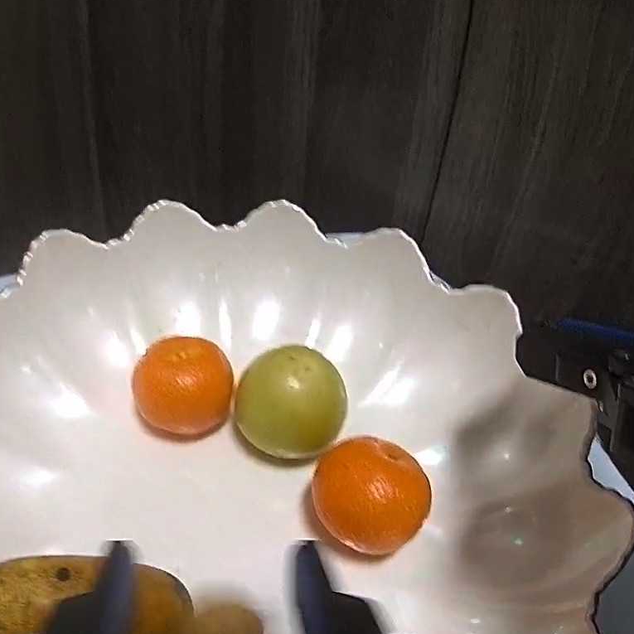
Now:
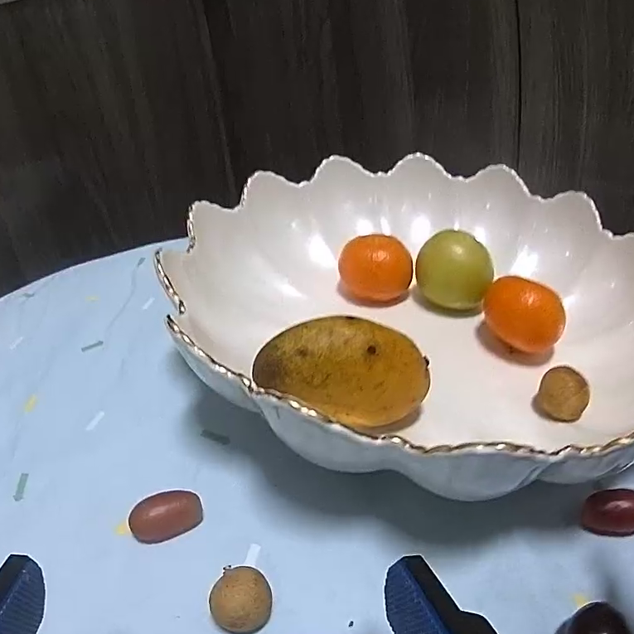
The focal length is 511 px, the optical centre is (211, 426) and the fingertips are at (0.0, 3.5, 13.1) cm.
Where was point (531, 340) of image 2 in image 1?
[368, 544]
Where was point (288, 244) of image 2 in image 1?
[81, 337]
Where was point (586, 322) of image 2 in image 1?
[459, 491]
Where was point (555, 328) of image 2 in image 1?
[408, 526]
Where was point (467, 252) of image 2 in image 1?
[307, 385]
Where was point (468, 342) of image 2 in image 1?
[286, 517]
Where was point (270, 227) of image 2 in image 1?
[58, 313]
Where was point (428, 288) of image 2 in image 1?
[246, 428]
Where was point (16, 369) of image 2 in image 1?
out of view
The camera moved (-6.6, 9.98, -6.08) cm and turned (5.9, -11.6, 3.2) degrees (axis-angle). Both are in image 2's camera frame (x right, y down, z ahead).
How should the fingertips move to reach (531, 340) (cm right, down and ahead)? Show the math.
Match in image 1: (368, 544)
Lens distortion: too large to triangulate
Depth by eye ≈ 21.8 cm
Right of the camera ≈ 16.1 cm
Down from the camera ≈ -4.3 cm
From the fingertips = (right, down, depth) − fingertips = (16.1, -4.3, 21.8) − (0.0, 3.5, 13.1) = (16.1, -7.8, 8.7) cm
Between the fingers? no
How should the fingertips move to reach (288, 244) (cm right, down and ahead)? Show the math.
Match in image 1: (81, 337)
Lens distortion: small
Corrected for the turn = (81, 337) rotated by (-5.9, 11.6, -3.2) degrees = (185, 397)
Parallax in y = 397 − 244 = 153 px
Pixels from centre = 397 − 426 = -29 px
Depth = (focal length × move down − pixels from centre × move ahead) / parallax = (511 × 9.98 − (-29) × (-6.08)) / 153 = (5099.78 − 176.32) / 153 = 4923.46 / 153 = 32.2 cm
Right of the camera ≈ 5.1 cm
Down from the camera ≈ -12.0 cm
From the fingertips = (right, down, depth) − fingertips = (5.1, -12.0, 32.2) − (0.0, 3.5, 13.1) = (5.1, -15.5, 19.1) cm
Between the fingers? no
